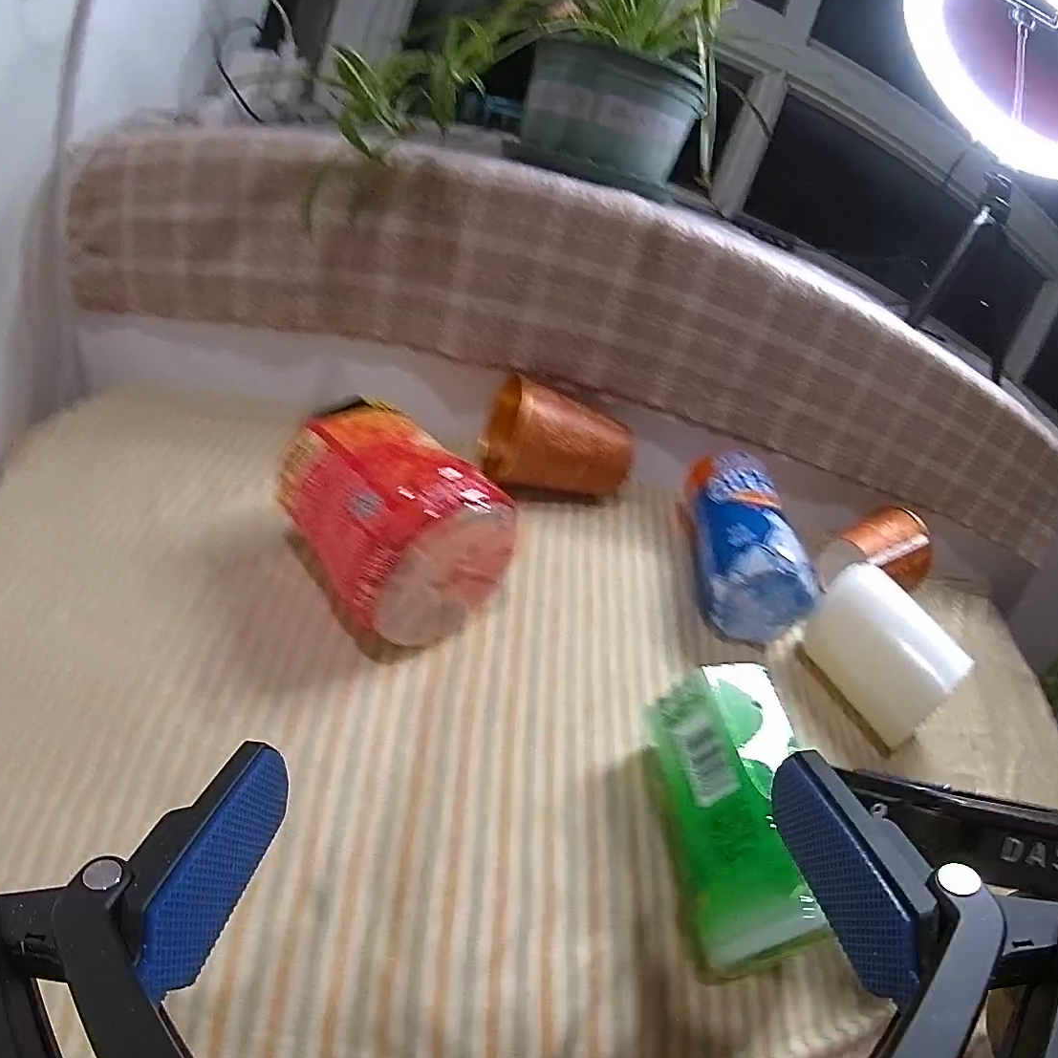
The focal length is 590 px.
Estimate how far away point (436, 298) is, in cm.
33.8
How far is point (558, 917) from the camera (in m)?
0.20
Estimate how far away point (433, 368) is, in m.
0.38
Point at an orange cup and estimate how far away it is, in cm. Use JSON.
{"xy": [546, 440], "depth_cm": 34.2}
